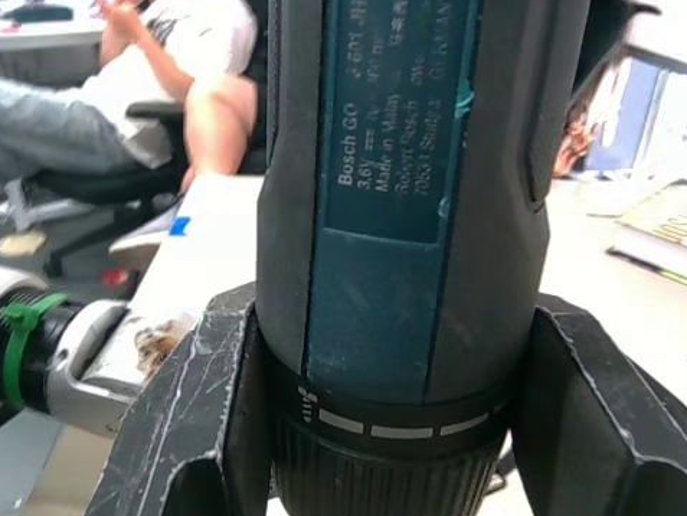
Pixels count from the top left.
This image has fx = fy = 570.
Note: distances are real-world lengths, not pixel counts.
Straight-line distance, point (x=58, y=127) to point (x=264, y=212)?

151.0 cm

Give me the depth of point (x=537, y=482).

7.7 cm

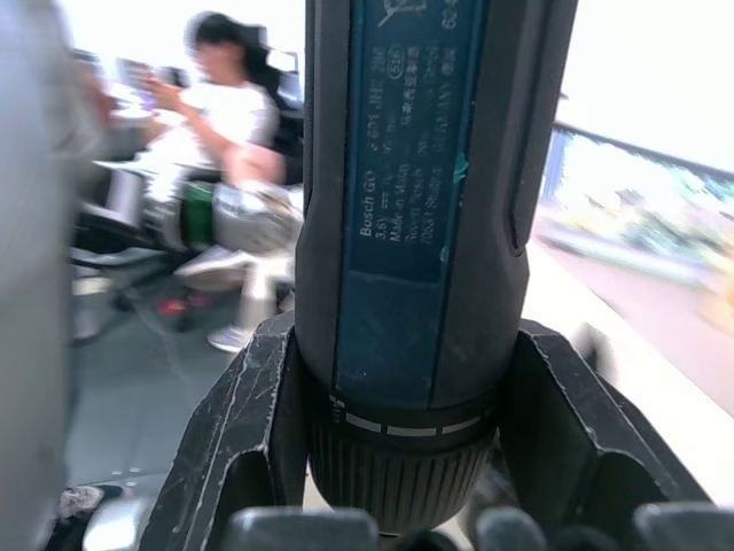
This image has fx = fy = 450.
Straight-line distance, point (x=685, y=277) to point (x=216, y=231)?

55.0 cm

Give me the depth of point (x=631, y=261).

59.1 cm

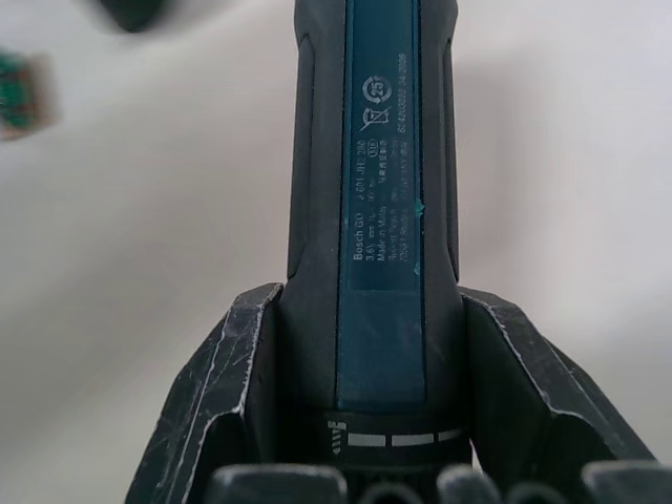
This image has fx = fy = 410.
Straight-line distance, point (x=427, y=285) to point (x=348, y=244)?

1.6 cm

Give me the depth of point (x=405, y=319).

7.4 cm

